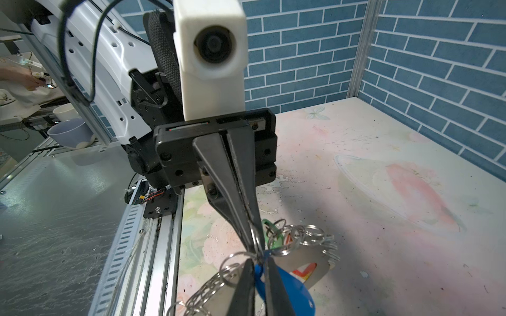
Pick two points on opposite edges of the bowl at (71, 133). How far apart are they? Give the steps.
Actual size: about 12.0 cm
Opposite edges: (64, 121), (78, 149)
Apparent size = sqrt((78 - 64)^2 + (149 - 121)^2) = 31 px
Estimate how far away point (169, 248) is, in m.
0.357
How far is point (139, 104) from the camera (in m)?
0.218
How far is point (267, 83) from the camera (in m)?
0.699
